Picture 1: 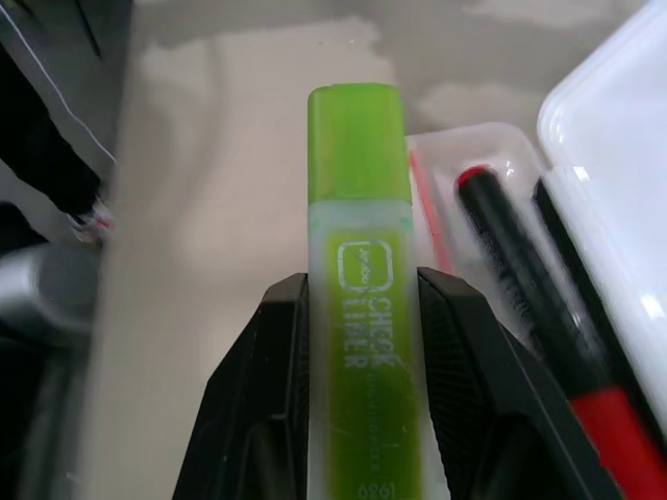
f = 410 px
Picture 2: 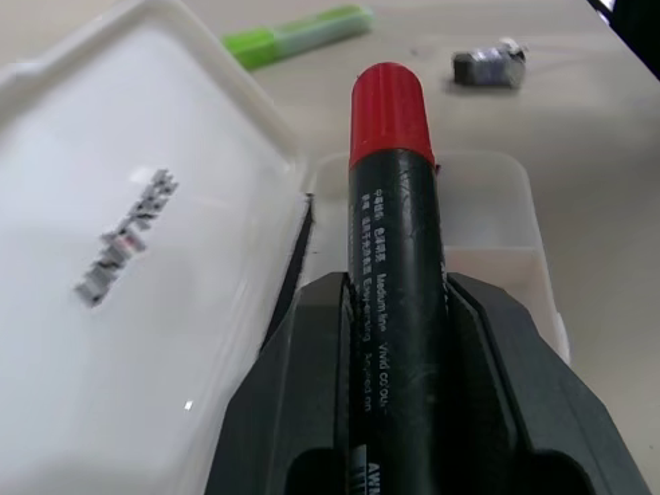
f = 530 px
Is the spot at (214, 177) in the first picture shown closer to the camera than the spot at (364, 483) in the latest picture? nope
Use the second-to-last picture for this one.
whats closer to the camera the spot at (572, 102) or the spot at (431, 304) the spot at (431, 304)
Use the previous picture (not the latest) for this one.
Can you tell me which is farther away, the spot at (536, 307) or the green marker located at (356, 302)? the spot at (536, 307)
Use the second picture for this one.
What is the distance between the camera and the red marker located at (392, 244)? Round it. 9 cm
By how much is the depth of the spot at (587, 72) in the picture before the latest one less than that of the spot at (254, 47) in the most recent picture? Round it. 18 cm
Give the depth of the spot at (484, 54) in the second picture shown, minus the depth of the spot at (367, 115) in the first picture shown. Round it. 19 cm
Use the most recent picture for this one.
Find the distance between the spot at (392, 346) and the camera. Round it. 8 cm
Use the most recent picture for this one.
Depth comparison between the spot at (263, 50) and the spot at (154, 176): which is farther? the spot at (263, 50)
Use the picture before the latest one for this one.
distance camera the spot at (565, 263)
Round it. 15 cm
